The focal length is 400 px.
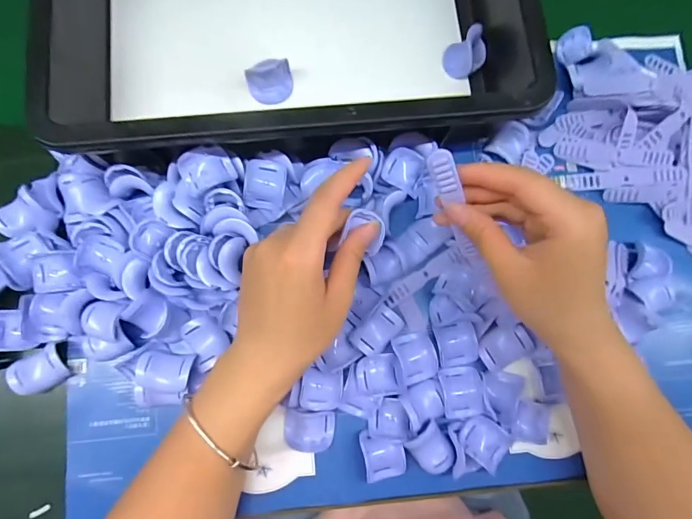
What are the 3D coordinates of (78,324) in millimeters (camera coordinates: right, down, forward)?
(-200, 49, 301)

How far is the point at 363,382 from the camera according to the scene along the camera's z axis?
0.31 metres

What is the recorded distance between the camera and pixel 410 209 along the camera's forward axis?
0.34m

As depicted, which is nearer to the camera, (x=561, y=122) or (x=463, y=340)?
(x=463, y=340)

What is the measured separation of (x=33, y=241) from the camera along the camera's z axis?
0.31m

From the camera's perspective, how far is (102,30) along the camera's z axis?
1.172ft

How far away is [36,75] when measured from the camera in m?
0.27

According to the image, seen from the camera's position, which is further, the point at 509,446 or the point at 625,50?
the point at 625,50

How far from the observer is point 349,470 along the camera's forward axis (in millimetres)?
308

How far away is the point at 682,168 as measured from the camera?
0.34 m

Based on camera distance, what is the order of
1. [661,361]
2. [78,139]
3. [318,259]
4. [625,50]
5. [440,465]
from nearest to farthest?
[318,259], [78,139], [440,465], [661,361], [625,50]

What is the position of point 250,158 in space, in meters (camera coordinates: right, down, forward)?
(-0.074, -0.079, 0.320)

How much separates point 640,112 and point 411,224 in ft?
0.68

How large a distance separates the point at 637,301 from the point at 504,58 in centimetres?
22.4

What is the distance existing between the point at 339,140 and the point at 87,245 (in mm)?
209

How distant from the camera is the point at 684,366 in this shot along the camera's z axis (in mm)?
328

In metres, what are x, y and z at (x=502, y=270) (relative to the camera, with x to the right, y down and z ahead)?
(0.093, 0.006, 0.240)

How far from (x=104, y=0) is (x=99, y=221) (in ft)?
0.68

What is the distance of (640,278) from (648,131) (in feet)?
0.40

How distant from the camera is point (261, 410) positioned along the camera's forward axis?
241 mm

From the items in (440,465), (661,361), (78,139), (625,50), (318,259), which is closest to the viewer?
(318,259)

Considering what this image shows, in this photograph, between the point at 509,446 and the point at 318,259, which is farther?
the point at 509,446

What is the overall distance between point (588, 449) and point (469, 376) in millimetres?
94
